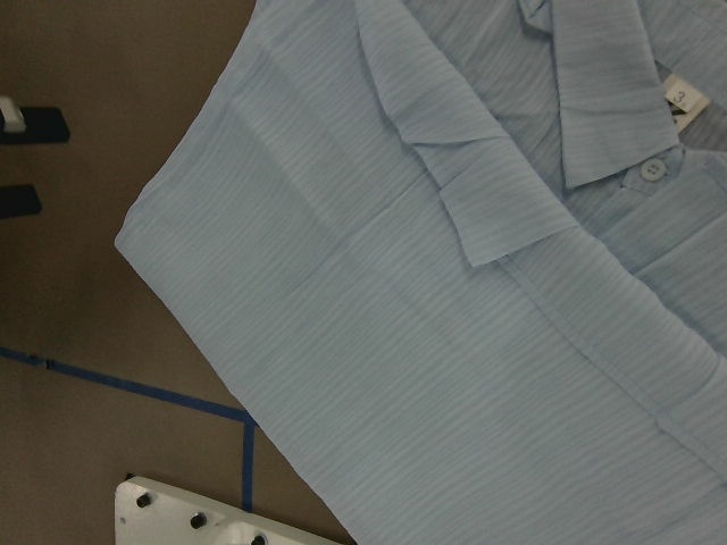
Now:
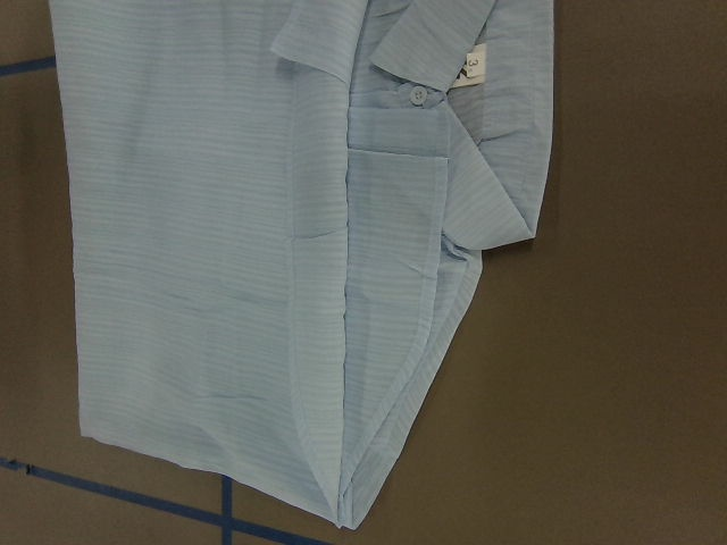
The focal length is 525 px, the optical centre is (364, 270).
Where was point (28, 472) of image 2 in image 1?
[48, 368]
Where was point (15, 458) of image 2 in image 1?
[35, 354]
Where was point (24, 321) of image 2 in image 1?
[46, 214]
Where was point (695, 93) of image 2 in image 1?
out of view
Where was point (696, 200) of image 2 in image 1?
out of view
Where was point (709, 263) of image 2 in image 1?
out of view
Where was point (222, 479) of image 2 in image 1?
hidden
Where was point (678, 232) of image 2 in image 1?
out of view
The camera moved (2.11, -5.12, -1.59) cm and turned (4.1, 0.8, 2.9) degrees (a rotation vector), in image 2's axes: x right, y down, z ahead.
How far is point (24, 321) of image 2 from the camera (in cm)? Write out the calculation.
Match in image 1: (46, 214)
Lens distortion: small
Without the rotation = (46, 214) rotated by (-4.1, -0.8, -2.9) degrees = (36, 268)
Parallax in y = 268 - 321 = -53 px
Pixels from centre = 268 - 270 = -2 px
Depth = (focal length * move down - pixels from centre * move ahead) / parallax = (525 * (-5.12) - (-2) * (-1.59)) / (-53) = (-2688 - 3.18) / (-53) = -2691.18 / (-53) = 50.8 cm
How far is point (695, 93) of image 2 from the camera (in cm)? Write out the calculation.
Match in image 1: out of view, so can't triangulate
Estimated depth: about 29.3 cm
